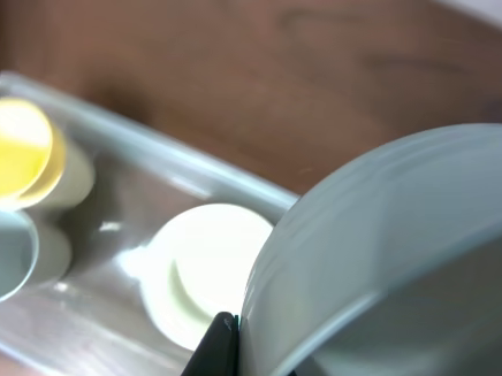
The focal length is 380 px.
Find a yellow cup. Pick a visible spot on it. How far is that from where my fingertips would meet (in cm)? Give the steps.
Where the fingertips would meet: at (236, 342), depth: about 9.5 cm
Yellow cup: at (18, 167), depth: about 27.4 cm
Forward = object depth - fingertip depth = 27.4 - 9.5 = 17.9 cm
Right of the fingertips: about -16.1 cm
Down from the fingertips: about -6.3 cm
Distance = sqrt(forward^2 + right^2 + down^2) = sqrt(17.9^2 + (-16.1)^2 + (-6.3)^2) = 24.9 cm
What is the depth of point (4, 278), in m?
0.321
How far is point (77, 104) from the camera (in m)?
0.390
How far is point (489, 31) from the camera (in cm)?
38.9
